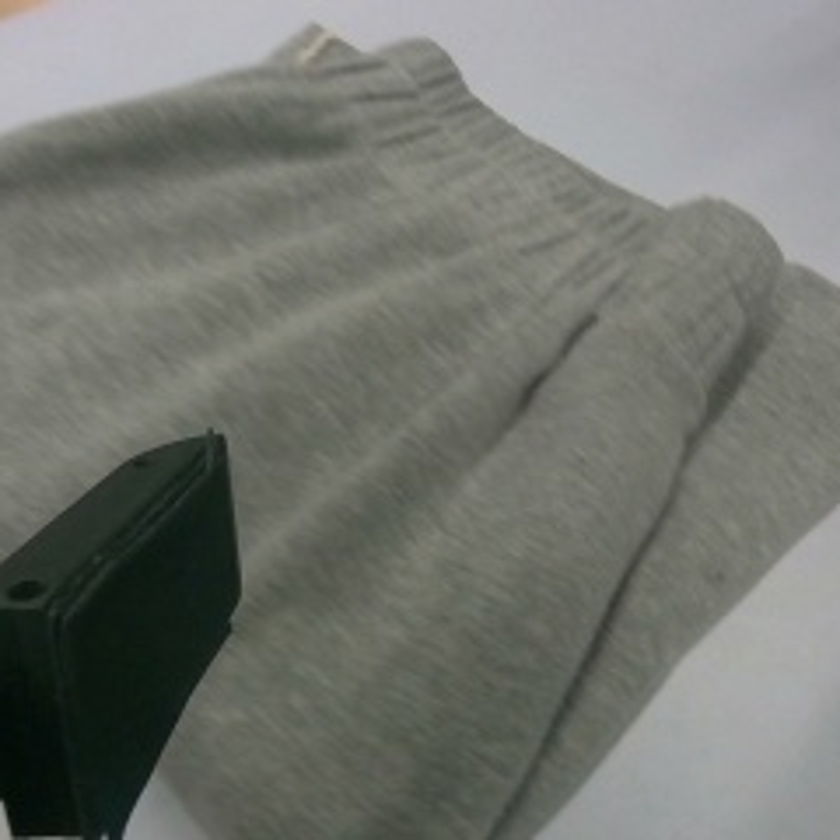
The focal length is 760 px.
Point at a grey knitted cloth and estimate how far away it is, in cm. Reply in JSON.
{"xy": [551, 404], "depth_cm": 16.4}
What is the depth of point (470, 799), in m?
0.130
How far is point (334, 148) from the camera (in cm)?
20.6
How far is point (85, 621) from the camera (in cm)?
6.3
